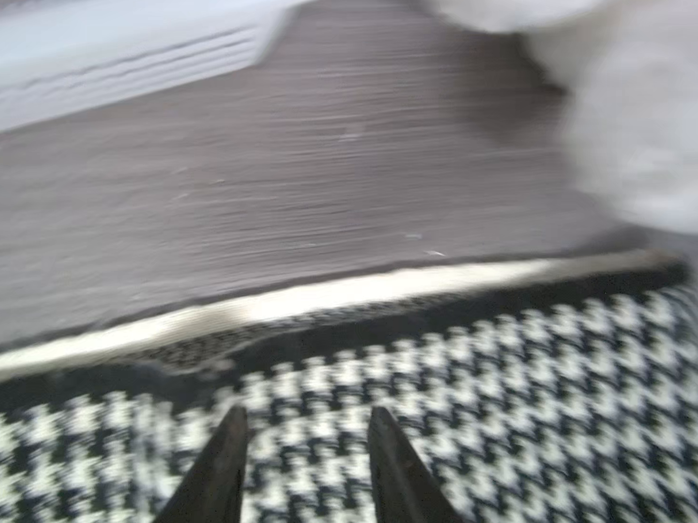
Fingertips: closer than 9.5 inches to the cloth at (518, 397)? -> yes
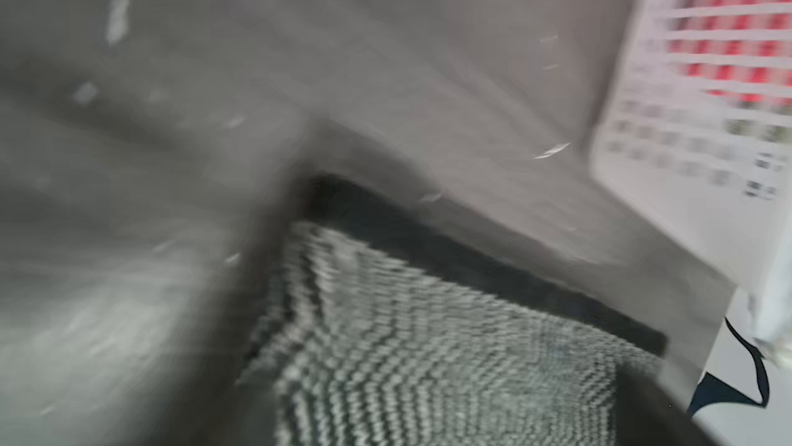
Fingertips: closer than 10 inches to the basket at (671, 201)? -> yes
